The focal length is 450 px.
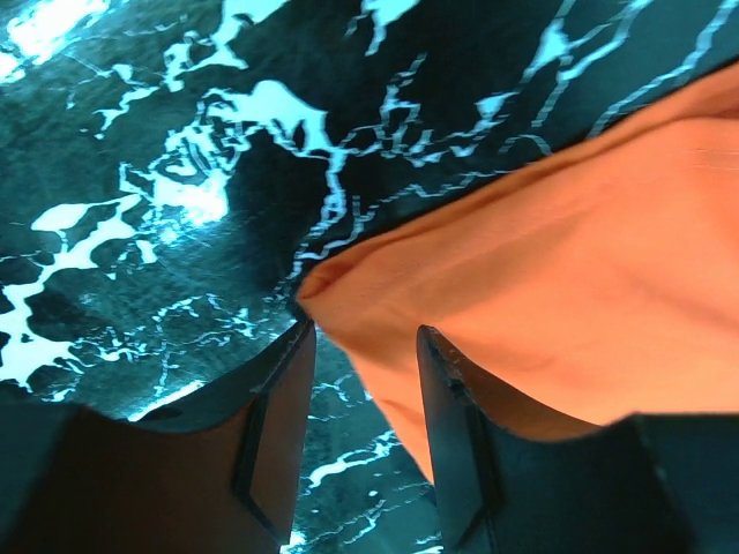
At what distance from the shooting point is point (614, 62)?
0.121 metres

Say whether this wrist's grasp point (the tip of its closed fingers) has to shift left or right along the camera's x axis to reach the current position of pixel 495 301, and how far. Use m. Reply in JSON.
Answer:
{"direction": "right", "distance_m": 0.045}

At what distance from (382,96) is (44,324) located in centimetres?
12.4

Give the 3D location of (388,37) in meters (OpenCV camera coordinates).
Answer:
(0.004, -0.060, 0.110)

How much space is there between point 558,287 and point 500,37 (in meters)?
0.085

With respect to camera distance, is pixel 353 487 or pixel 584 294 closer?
pixel 584 294

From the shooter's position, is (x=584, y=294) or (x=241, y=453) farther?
(x=584, y=294)

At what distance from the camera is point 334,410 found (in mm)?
181

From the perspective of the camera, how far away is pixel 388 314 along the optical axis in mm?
152

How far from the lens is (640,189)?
5.58 inches

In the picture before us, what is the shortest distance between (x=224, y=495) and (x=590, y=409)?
176mm

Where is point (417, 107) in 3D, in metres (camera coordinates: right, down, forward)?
(0.012, -0.046, 0.120)

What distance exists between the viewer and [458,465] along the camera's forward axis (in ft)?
0.297

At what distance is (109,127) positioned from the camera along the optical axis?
111mm

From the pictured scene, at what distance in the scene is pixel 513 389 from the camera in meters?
0.095

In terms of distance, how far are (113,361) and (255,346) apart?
48 mm

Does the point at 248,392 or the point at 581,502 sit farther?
the point at 248,392

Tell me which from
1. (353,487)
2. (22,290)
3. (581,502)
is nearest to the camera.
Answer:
(581,502)

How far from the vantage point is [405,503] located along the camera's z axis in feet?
0.748

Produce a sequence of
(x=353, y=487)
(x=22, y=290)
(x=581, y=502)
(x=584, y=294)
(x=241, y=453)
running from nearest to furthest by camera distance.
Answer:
(x=581, y=502) → (x=241, y=453) → (x=22, y=290) → (x=584, y=294) → (x=353, y=487)

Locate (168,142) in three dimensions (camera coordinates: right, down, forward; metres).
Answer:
(-0.052, -0.036, 0.115)

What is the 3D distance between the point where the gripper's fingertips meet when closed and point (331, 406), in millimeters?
45

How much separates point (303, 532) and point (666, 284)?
0.664ft

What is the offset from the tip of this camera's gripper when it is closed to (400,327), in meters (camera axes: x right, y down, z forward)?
(0.012, -0.003, 0.007)

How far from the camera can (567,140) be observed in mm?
131

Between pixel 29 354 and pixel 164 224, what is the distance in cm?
6.8

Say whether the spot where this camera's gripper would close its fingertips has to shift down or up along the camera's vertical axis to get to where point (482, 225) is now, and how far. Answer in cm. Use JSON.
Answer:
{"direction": "up", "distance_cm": 3.7}
